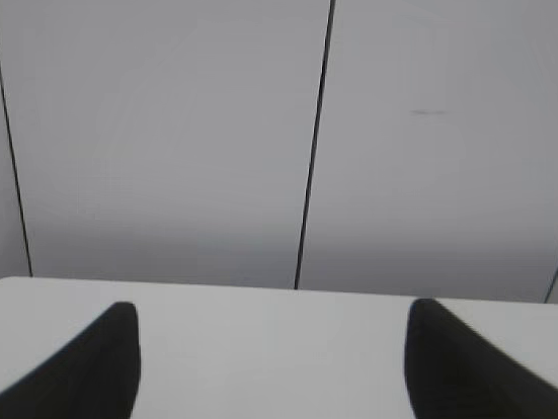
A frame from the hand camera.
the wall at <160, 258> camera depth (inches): 28.6
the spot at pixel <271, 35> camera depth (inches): 23.0
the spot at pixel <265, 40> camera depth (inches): 23.1
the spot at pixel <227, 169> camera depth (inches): 26.3
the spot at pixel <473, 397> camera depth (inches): 3.9
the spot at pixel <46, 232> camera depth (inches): 27.7
